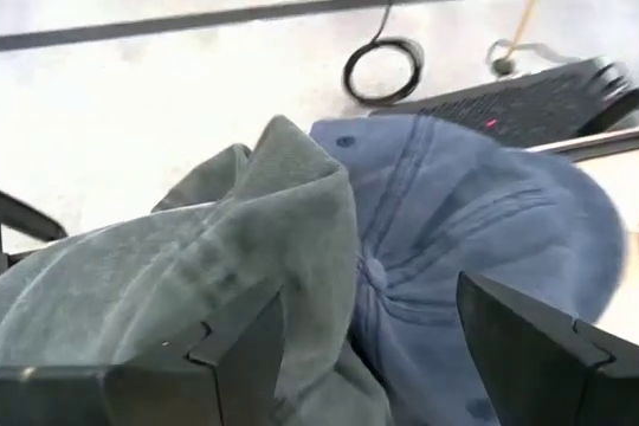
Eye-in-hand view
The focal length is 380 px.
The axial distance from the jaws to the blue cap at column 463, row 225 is 0.073 meters.
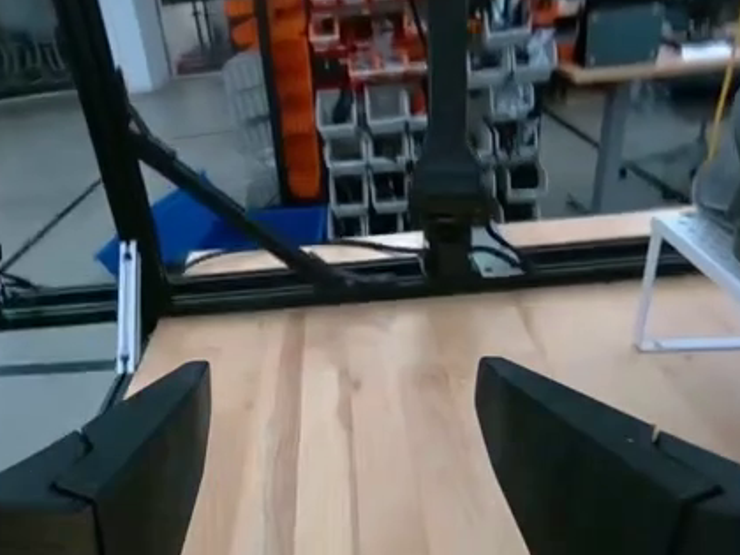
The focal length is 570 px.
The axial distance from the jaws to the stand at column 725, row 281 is 0.282 meters.
